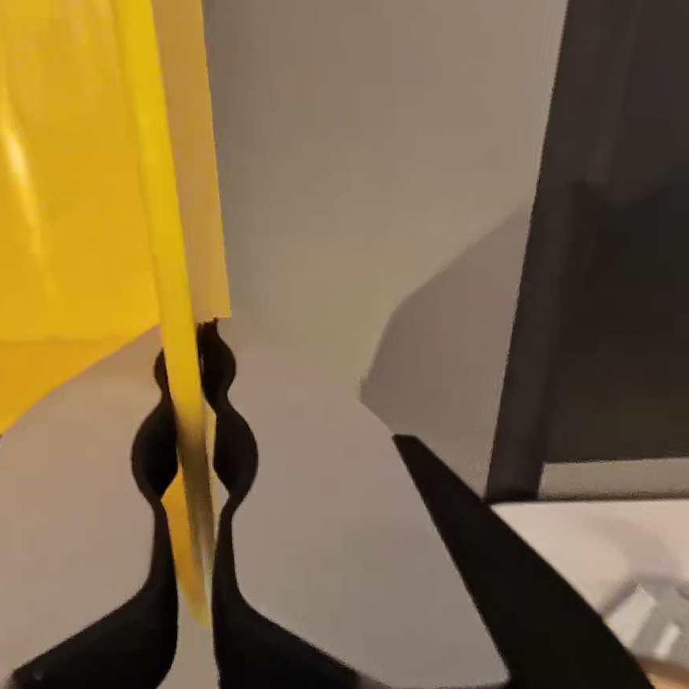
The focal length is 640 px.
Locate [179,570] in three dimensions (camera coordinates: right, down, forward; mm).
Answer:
(-38, 51, 135)

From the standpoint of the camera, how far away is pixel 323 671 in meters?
0.06

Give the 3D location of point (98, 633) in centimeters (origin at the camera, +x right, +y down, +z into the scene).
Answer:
(-2.6, 3.0, 6.1)

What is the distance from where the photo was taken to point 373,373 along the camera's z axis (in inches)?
11.08

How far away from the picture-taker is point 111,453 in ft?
0.28

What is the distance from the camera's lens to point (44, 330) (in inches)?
7.56

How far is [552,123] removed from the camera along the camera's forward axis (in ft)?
0.85

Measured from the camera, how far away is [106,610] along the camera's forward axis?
0.06 metres

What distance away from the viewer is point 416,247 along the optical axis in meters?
0.27

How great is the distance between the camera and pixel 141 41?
79 millimetres

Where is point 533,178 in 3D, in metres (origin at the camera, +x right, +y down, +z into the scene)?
(0.065, -0.061, 0.265)

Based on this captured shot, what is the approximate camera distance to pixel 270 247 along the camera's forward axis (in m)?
0.25
